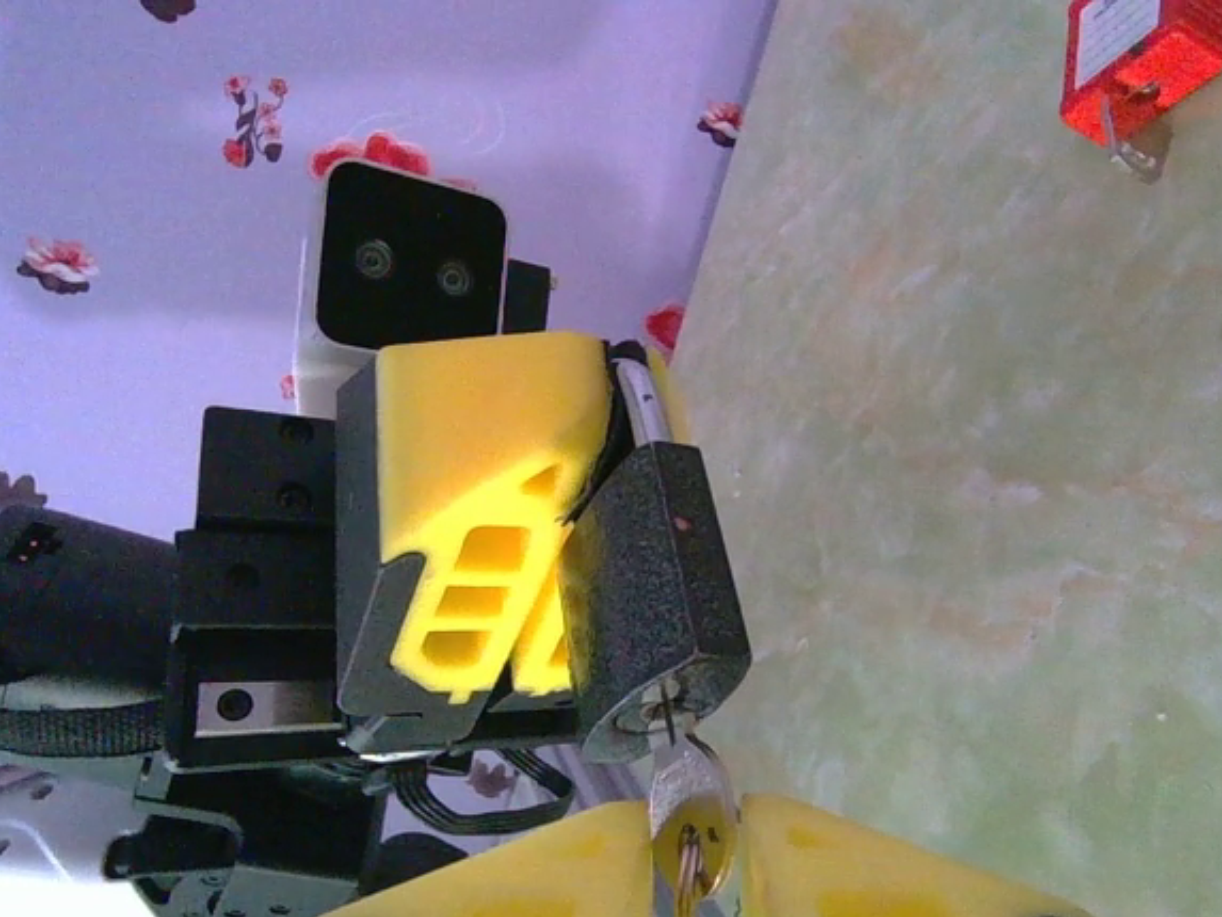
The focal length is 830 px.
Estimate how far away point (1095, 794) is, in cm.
19.8
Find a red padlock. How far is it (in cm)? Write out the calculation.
Position in the image: (1139, 54)
Opposite edges: (1065, 72), (1218, 72)
Apparent size = 1218 − 1065 = 153 px
Real size ≈ 4.1 cm
Distance = focal length × real size / apparent size = 830 × 4.1 / 153 = 22.2 cm
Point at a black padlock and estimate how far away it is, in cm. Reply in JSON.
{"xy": [647, 585], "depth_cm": 9.3}
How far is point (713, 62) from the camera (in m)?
0.685
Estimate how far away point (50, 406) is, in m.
0.577
